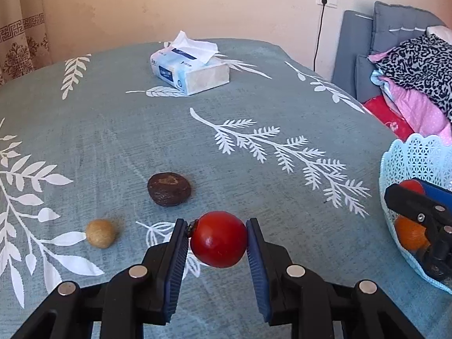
More than 20 mm wide: is that true of the dark brown fruit located at (169, 189)?
A: Yes
B: No
=> A
Camera-wise, the dark brown fruit located at (169, 189) or the tissue box, which is closer?
A: the dark brown fruit
B: the tissue box
=> A
Which lies at a shorter distance from the camera: the red tomato or the small tan fruit located at (100, 233)?
A: the red tomato
B: the small tan fruit
=> A
